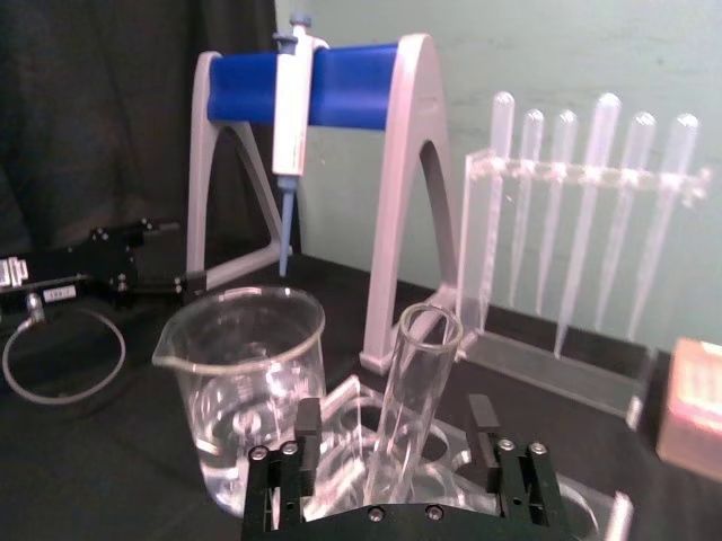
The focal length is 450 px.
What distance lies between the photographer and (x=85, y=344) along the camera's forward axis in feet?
1.501

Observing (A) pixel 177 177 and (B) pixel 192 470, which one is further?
(A) pixel 177 177

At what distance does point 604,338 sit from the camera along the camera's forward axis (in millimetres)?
438

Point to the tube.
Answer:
(414, 389)

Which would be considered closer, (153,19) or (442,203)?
(442,203)

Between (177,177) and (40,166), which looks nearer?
(40,166)

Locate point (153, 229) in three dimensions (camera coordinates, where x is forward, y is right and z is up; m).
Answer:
(0.425, -0.198, 0.040)

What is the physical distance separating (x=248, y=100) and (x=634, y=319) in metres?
0.415

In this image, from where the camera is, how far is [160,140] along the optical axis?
2.694 ft

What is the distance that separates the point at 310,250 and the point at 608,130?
2.844 feet

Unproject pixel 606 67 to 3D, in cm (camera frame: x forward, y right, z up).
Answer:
(60.5, 33.9, 28.1)

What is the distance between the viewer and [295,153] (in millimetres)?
405

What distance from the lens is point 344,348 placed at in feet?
1.456

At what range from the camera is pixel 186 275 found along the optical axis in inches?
15.21

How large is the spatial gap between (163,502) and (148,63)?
2.424 ft

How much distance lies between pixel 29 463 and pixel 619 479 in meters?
0.414

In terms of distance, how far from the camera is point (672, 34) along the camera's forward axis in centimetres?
55.3

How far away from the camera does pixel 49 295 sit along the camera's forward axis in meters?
0.341
